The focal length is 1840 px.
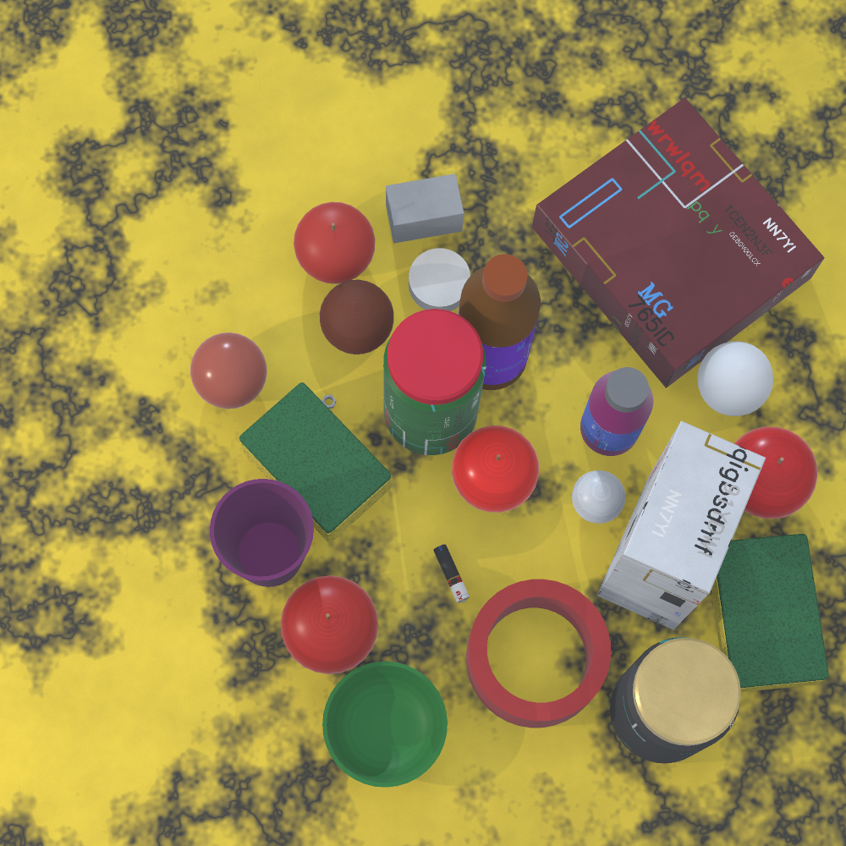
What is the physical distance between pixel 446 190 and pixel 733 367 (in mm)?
258

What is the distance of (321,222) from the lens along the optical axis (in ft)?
4.559

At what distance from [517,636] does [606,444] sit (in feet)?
0.517

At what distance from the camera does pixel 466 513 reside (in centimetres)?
139.0

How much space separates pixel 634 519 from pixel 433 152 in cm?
36.0

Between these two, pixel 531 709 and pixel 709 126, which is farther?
pixel 709 126

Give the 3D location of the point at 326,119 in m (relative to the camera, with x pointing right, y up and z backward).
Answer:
(-0.078, 0.243, -1.473)

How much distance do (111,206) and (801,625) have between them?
2.036 feet

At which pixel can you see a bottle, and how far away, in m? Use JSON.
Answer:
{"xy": [617, 411], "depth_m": 1.317}

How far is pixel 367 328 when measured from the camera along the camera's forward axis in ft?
4.510

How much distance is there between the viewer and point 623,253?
4.579 feet

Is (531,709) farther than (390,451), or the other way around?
(390,451)

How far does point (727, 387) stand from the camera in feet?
4.485

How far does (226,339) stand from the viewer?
1369 mm

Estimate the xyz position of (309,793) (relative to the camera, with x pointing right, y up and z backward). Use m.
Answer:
(-0.083, -0.269, -1.334)

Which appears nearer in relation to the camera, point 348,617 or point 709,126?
point 348,617

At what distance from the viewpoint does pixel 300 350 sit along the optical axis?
142.2cm

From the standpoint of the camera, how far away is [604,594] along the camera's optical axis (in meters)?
1.359
